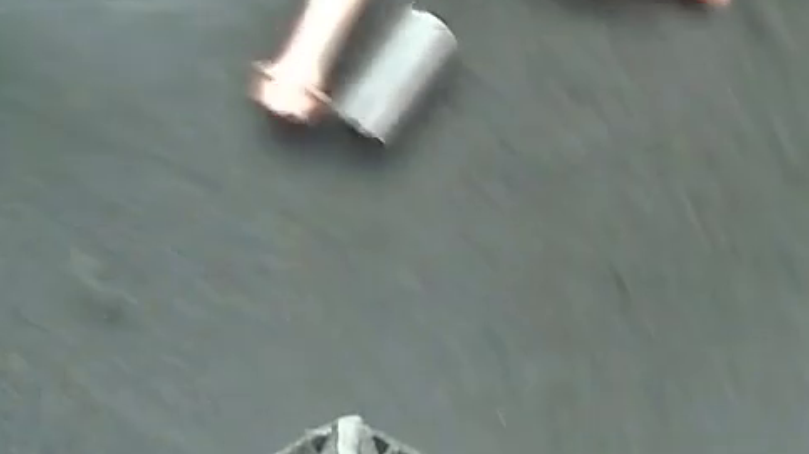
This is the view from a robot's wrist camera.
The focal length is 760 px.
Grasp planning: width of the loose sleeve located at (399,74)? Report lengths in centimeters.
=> 2
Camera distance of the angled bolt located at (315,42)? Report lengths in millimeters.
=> 199
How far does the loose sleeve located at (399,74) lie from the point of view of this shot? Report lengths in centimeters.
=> 21
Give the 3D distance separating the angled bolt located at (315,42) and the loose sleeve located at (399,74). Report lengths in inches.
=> 1
